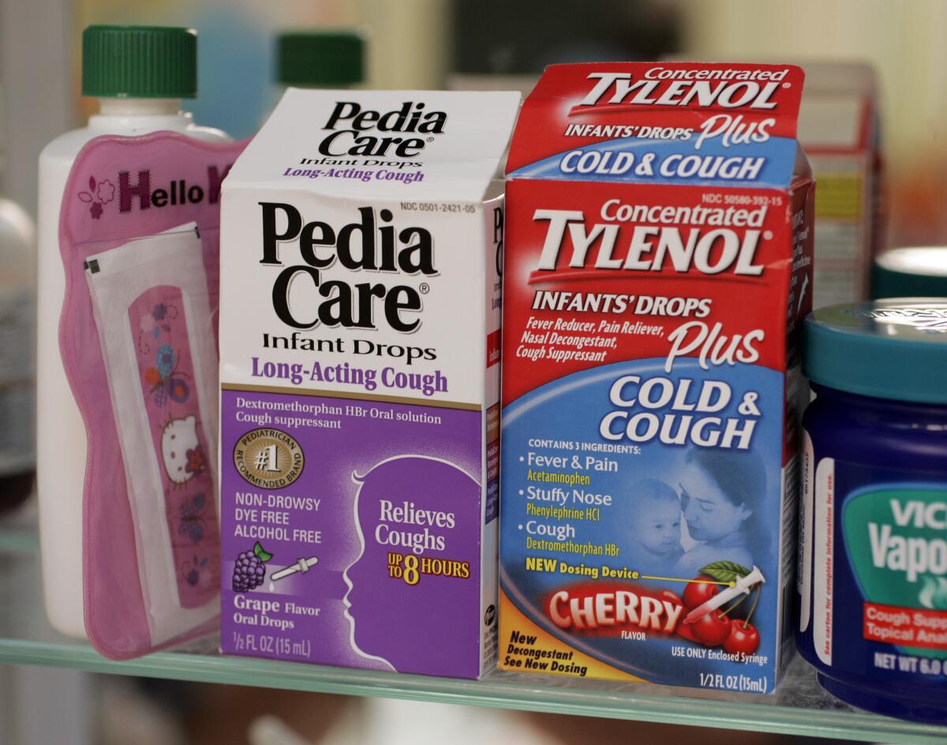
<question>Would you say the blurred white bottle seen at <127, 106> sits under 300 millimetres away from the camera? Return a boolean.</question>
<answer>false</answer>
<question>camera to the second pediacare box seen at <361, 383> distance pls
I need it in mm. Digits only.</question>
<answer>389</answer>
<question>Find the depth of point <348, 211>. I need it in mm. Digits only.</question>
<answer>384</answer>
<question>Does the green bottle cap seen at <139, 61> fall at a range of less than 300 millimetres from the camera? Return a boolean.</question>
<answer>false</answer>
